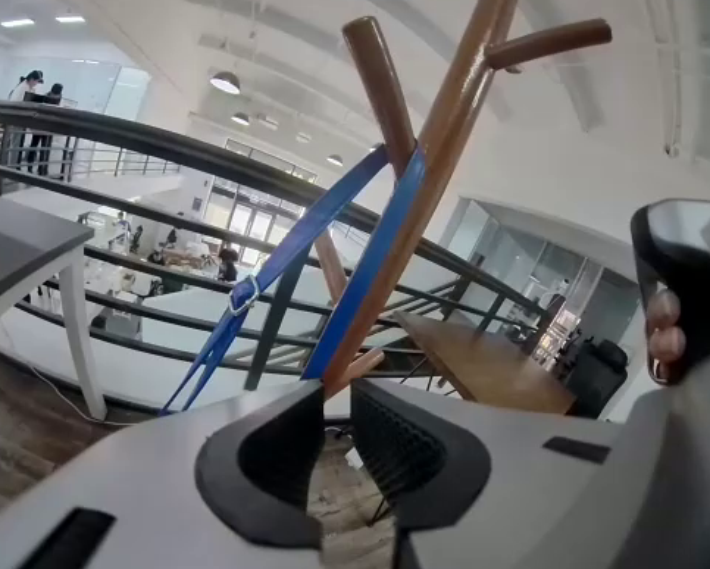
Measured in 3D, the distance from point (500, 111) to point (497, 155) is 75cm.
From the viewpoint of this photo, point (500, 111) is 272cm away.
The range from the camera to point (297, 69) is 329cm.
Taking depth into account, point (307, 399) and point (206, 250) are 728cm apart.
Going straight from point (266, 119) to point (299, 303) covers 633cm.
